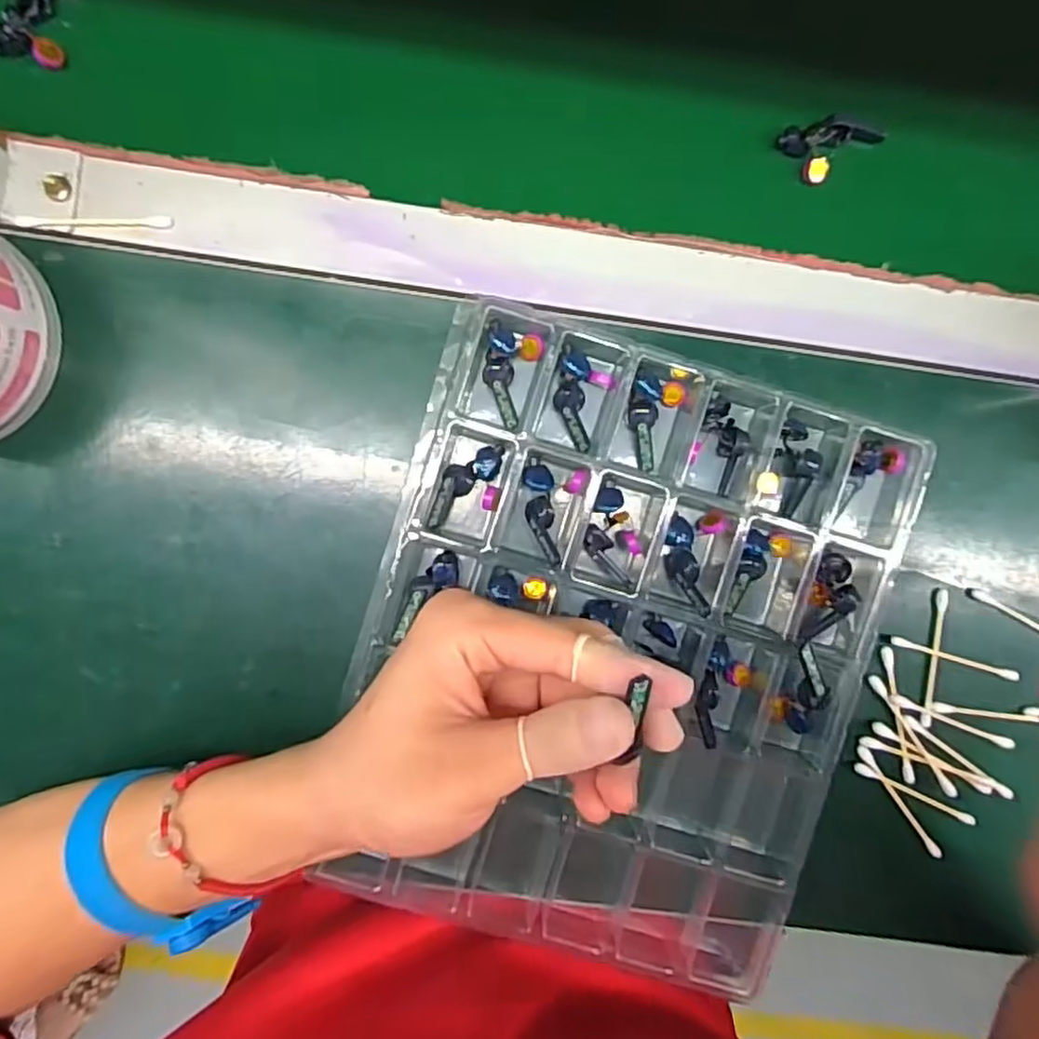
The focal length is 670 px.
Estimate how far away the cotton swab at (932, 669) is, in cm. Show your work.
Opposite edges: (941, 588), (928, 728)
True span ~ 7.2 cm
Span in pixels = sqrt((941 - 928)**2 + (728 - 588)**2) = 141 px
Depth = focal length * true span / span in pixels = 670 * 7.2 / 141 = 34.2 cm
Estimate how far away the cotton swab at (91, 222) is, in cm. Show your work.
Opposite edges: (9, 223), (173, 223)
True span ~ 7.8 cm
Span in pixels = 173 - 9 = 164 px
Depth = focal length * true span / span in pixels = 670 * 7.8 / 164 = 31.9 cm
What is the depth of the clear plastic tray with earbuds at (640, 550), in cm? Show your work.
Opposite edges: (702, 364), (530, 938)
True span ~ 29.3 cm
Span in pixels = sqrt((702 - 530)**2 + (938 - 364)**2) = 599 px
Depth = focal length * true span / span in pixels = 670 * 29.3 / 599 = 32.8 cm
